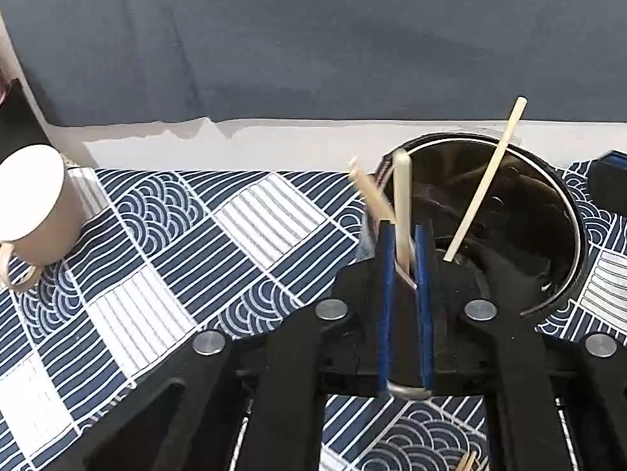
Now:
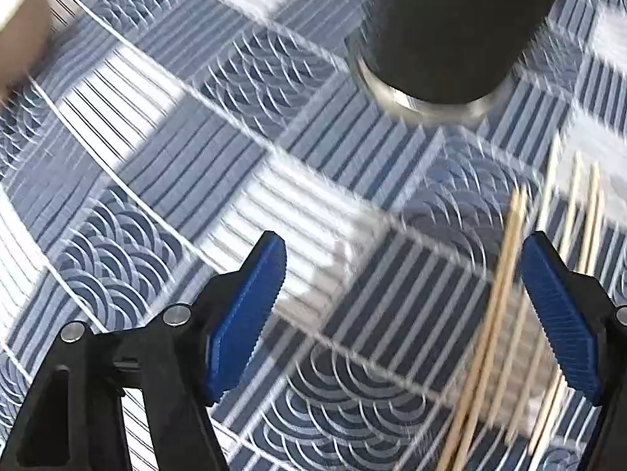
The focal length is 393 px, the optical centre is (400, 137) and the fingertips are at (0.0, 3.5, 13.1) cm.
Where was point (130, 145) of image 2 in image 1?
[147, 360]
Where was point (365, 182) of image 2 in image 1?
[335, 437]
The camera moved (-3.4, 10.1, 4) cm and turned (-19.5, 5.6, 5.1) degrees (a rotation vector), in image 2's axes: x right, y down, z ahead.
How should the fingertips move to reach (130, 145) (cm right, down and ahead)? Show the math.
Same point in image 1: (147, 360)
Lens distortion: too large to triangulate
Depth by eye ≈ 19.8 cm
Right of the camera ≈ -16.4 cm
Down from the camera ≈ 0.5 cm
From the fingertips = (right, down, depth) − fingertips = (-16.4, 0.5, 19.8) − (0.0, 3.5, 13.1) = (-16.4, -3.0, 6.7) cm
Would closing now pinch that exact spot? no
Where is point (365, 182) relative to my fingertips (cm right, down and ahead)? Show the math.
Same point in image 1: (335, 437)
Lens distortion: too large to triangulate
Depth by eye ≈ 22.0 cm
Right of the camera = (x − centre x) × depth / focal length = (365 − 400) × 22.0 / 393 = -2.0 cm
Down from the camera = (y − centre y) × depth / focal length = (182 − 137) × 22.0 / 393 = 2.5 cm
From the fingertips = (right, down, depth) − fingertips = (-2.0, 2.5, 22.0) − (0.0, 3.5, 13.1) = (-2.0, -1.0, 8.9) cm
Would closing now pinch that exact spot? no
